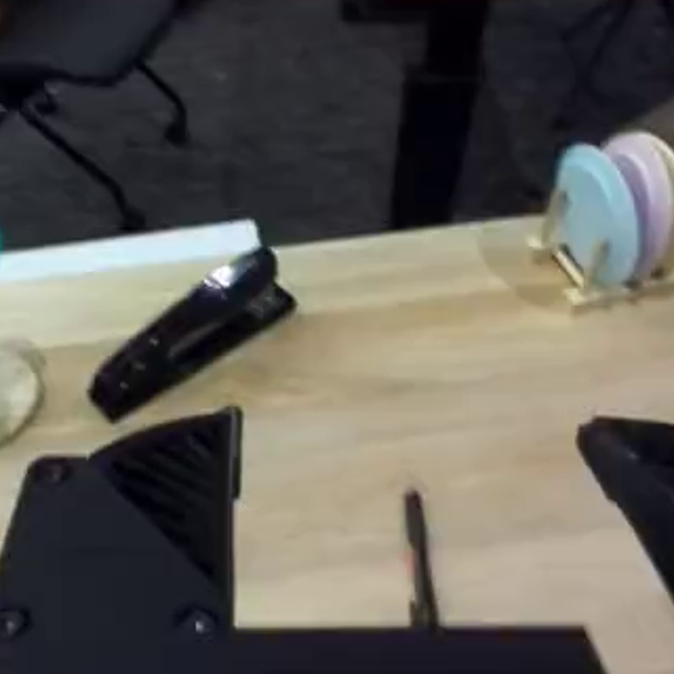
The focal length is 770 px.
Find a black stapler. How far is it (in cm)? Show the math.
Pixel: (239, 302)
Edge pixels: (88, 394), (275, 276)
Apparent span = √((275 - 88)² + (394 - 276)²) = 221 px
Physical span ≈ 17.2 cm
Depth = focal length × physical span / apparent span = 770 × 17.2 / 221 = 59.9 cm
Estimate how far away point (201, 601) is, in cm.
11.0
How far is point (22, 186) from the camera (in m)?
2.30
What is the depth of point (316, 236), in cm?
209.4
